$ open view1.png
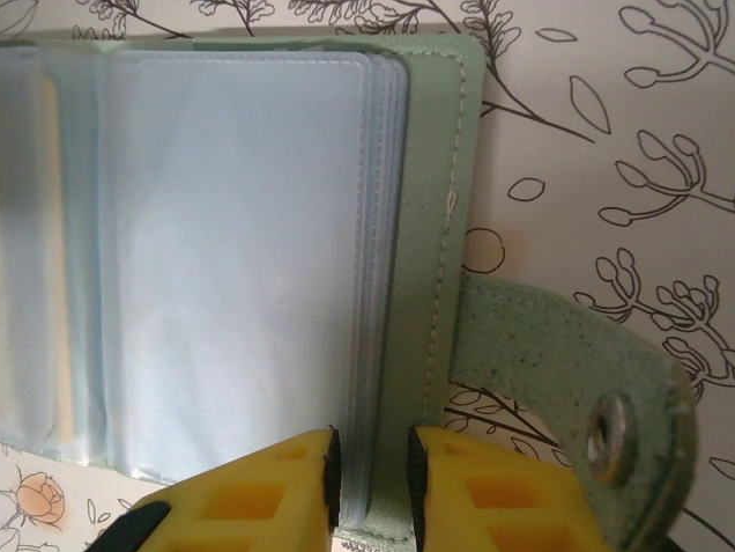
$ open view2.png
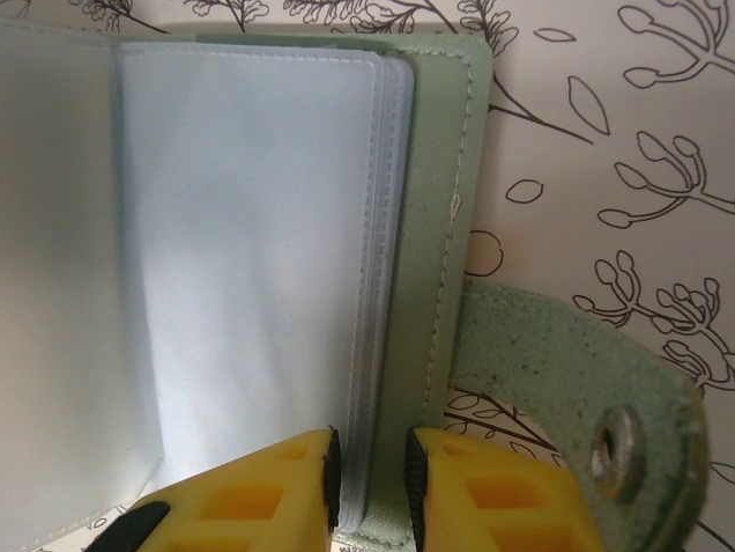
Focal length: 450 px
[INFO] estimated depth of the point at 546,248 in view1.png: 0.08 meters
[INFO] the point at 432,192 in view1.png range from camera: 0.08 meters
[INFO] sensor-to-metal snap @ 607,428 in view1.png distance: 0.06 meters
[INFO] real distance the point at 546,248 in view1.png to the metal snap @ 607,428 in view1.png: 0.03 meters
